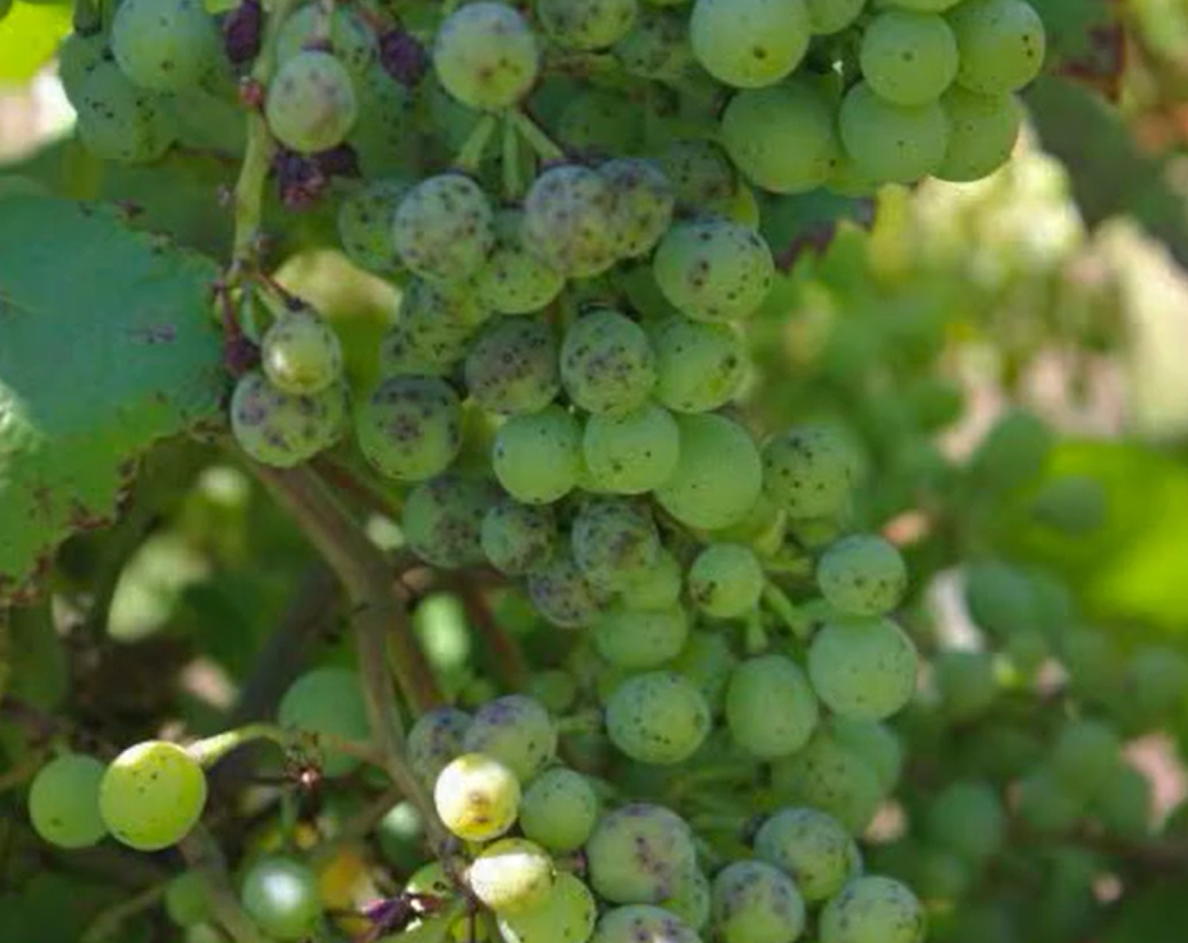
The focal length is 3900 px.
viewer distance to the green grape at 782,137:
422 mm
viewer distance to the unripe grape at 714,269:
414 mm
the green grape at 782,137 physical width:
13 mm
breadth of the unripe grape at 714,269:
13 mm
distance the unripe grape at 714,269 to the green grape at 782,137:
19 mm
